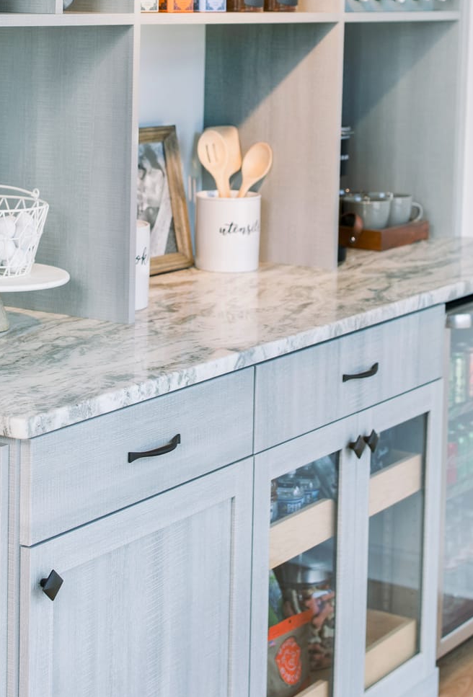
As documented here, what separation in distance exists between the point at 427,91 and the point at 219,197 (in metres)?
0.76

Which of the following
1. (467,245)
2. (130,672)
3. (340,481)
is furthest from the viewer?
(467,245)

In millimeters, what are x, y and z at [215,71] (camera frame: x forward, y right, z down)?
(3360, -48, -631)

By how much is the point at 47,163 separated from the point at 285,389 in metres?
0.59

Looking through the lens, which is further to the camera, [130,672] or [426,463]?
[426,463]

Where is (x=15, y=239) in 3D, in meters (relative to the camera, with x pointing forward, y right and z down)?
(2.42, -0.36, -0.18)

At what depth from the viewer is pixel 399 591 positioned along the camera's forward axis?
3094mm

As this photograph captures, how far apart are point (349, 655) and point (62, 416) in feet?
3.59

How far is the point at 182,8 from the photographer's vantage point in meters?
2.77

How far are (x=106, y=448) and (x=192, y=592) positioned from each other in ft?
1.17

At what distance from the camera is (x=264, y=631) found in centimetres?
257

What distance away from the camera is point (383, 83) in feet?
12.1

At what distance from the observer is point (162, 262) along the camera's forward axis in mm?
3135

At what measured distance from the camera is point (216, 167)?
3233mm

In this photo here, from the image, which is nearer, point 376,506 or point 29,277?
point 29,277

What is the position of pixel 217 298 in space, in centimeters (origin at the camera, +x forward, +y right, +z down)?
(288, -4, -10)

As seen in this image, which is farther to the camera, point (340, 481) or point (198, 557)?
point (340, 481)

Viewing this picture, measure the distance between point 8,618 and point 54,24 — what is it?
0.93 meters

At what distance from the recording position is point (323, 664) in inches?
111

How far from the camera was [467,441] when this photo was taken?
3.38 meters

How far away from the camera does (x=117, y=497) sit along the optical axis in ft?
7.05

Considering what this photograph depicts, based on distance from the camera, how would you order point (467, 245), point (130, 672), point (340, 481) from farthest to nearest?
1. point (467, 245)
2. point (340, 481)
3. point (130, 672)

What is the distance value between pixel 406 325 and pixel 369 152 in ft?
3.05
